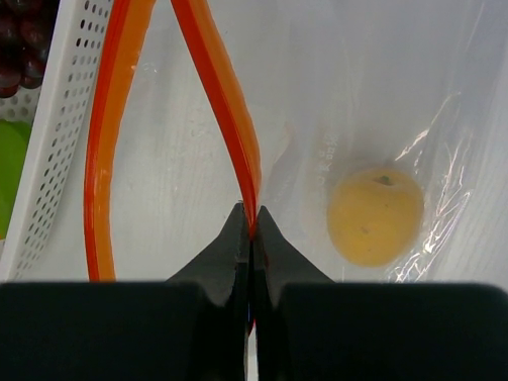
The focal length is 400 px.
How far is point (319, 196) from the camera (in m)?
0.300
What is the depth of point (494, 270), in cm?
29.2
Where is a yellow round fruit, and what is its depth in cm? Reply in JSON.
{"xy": [376, 207], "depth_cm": 24.8}
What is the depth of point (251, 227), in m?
0.118
